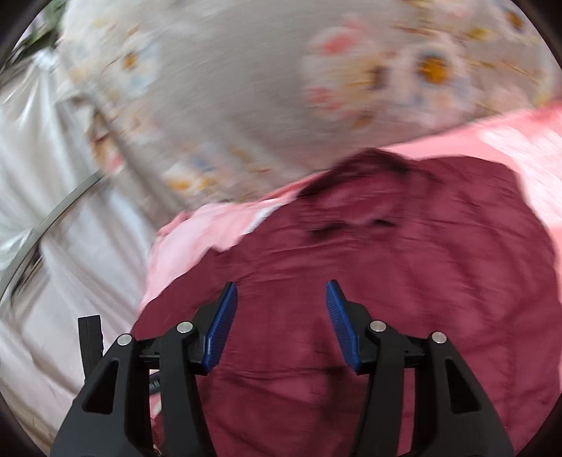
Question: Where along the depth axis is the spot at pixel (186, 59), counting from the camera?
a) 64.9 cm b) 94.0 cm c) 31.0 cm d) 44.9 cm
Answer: c

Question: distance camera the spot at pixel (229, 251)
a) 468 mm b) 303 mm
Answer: a

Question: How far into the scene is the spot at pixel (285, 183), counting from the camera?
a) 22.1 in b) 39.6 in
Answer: a

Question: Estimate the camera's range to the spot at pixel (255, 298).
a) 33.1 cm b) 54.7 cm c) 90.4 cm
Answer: a

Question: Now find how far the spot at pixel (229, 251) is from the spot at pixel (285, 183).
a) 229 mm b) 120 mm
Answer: a

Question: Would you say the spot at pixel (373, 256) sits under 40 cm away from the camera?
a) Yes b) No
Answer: a

